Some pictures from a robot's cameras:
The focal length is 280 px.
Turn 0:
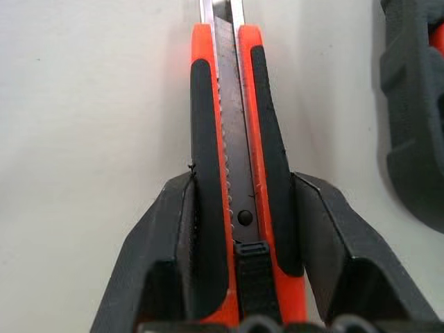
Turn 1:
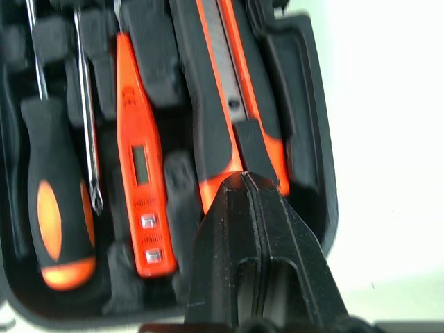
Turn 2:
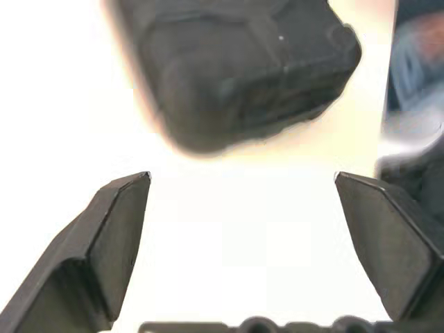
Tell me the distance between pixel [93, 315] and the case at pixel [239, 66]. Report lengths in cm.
About 12.9 centimetres, straight-line.
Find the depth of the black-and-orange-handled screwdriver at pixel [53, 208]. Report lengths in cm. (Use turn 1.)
About 10.5 centimetres.
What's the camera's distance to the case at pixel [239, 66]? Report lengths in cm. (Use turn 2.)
I'd say 14.8 centimetres.
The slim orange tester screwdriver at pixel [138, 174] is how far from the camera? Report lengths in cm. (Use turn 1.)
Close to 10.9 centimetres.
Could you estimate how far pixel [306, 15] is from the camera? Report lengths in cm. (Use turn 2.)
The depth is 17.4 centimetres.
